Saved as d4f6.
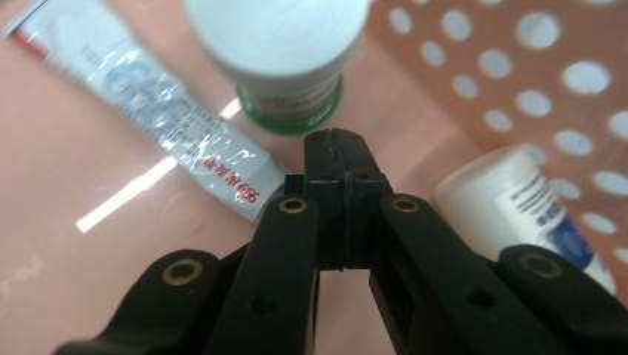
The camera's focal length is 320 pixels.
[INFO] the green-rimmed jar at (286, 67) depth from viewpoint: 7 cm
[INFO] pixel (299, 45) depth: 7 cm
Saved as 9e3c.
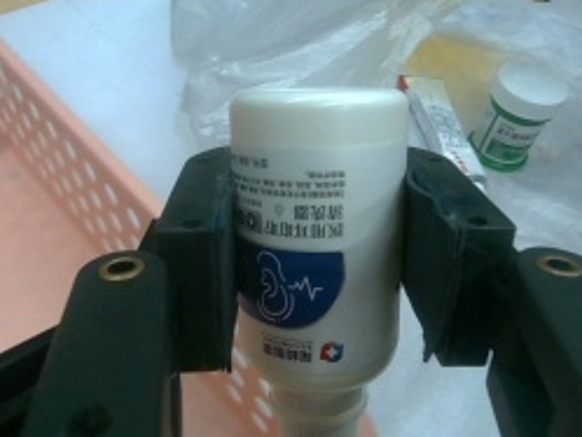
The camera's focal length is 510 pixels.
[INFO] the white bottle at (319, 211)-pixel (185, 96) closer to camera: the white bottle at (319, 211)
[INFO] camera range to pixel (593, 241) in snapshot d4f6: 11 cm
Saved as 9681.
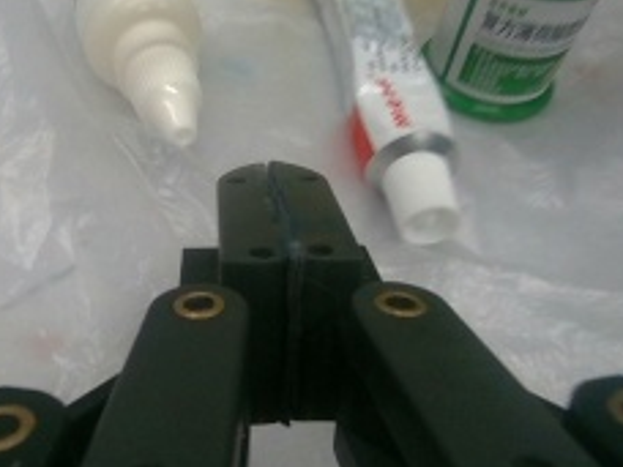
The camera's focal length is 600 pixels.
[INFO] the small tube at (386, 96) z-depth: 15 cm
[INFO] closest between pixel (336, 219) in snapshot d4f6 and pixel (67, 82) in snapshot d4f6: pixel (336, 219) in snapshot d4f6
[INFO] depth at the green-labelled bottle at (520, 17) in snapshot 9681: 15 cm
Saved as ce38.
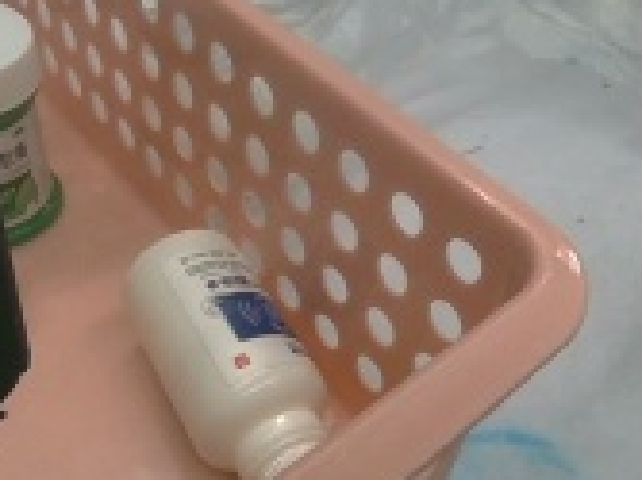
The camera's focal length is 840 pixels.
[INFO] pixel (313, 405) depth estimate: 18 cm
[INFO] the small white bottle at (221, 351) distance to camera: 18 cm
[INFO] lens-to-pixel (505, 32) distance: 33 cm
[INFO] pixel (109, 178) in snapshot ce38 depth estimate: 25 cm
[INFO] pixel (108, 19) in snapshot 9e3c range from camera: 38 cm
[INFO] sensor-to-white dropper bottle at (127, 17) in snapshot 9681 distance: 13 cm
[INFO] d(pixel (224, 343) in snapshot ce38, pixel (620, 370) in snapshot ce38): 11 cm
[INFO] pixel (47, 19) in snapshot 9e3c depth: 37 cm
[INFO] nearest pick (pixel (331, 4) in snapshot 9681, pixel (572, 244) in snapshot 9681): pixel (572, 244) in snapshot 9681
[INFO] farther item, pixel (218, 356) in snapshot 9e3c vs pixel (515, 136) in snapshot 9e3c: pixel (515, 136) in snapshot 9e3c
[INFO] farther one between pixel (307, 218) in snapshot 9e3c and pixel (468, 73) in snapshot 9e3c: pixel (468, 73) in snapshot 9e3c
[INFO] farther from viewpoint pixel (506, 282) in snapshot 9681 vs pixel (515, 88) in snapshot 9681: pixel (515, 88) in snapshot 9681
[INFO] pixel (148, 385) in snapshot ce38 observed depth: 21 cm
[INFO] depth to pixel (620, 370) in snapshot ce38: 22 cm
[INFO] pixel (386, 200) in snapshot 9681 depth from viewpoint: 15 cm
